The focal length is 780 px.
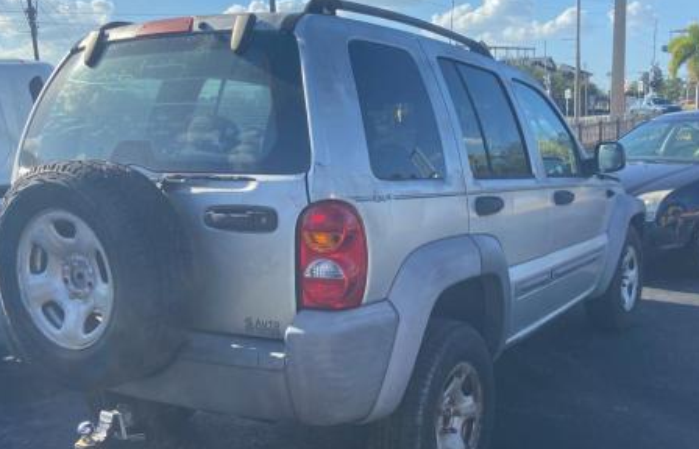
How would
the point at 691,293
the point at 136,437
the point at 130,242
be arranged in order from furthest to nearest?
the point at 691,293 > the point at 136,437 > the point at 130,242

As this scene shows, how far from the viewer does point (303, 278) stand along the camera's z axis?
2.65 metres

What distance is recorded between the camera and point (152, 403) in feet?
11.2

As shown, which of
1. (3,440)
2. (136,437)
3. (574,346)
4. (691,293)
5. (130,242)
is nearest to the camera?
(130,242)

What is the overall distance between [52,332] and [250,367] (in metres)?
0.76

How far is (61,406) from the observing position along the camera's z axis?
4.62 m

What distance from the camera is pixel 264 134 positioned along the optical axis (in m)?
2.80

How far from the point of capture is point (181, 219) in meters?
2.82

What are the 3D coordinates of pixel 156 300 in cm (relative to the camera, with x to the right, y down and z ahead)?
(-64, 25, 262)

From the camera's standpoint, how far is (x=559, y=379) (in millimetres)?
4799

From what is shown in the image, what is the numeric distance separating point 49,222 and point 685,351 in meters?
4.28

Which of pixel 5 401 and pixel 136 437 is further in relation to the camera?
pixel 5 401

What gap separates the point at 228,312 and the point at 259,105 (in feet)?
2.49

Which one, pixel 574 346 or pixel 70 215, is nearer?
pixel 70 215

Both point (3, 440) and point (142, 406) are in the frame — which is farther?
point (3, 440)

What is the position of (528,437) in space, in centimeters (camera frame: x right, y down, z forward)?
(92, 110, 397)

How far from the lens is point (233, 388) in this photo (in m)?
2.73

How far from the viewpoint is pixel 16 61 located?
4.98m

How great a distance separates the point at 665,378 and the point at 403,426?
2544 mm

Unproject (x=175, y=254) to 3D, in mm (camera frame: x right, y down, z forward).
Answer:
(-596, 105, 2680)

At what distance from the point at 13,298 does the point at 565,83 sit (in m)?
70.5

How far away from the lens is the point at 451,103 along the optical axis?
3474mm

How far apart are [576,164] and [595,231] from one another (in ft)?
1.75
